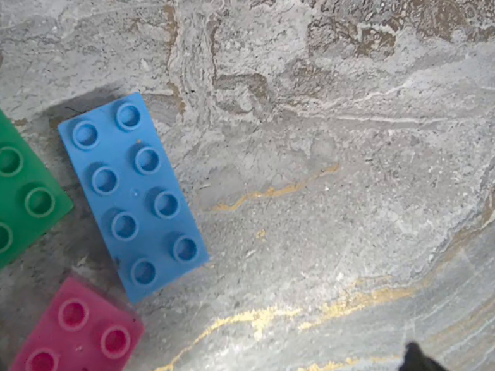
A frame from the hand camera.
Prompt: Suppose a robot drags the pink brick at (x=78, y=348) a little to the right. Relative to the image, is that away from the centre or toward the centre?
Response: toward the centre

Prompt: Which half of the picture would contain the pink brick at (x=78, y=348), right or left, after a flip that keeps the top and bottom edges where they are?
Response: right

